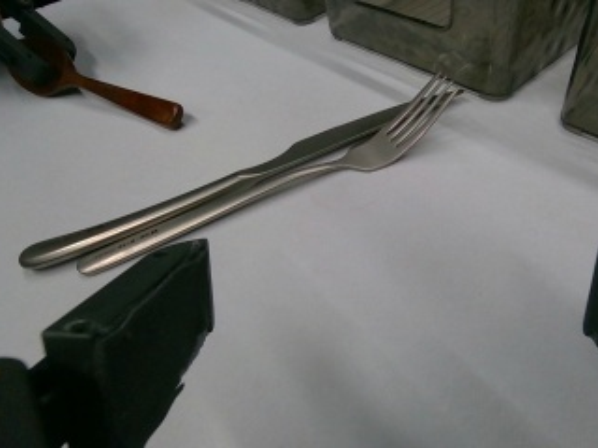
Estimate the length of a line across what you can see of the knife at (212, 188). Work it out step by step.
Actual size ≈ 18.8 cm
Opposite edges: (22, 263), (389, 120)
Apparent size = √((389 - 22)² + (263 - 120)²) = 394 px
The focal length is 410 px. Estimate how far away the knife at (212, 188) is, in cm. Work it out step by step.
Distance from the camera = focal length × actual size / apparent size = 410 × 18.8 / 394 = 19.6 cm
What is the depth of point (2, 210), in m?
0.223
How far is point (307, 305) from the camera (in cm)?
15.7
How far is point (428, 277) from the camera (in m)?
0.156
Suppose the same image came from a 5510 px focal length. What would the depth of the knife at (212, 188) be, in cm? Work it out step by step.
Distance from the camera = focal length × actual size / apparent size = 5510 × 18.8 / 394 = 262.9 cm
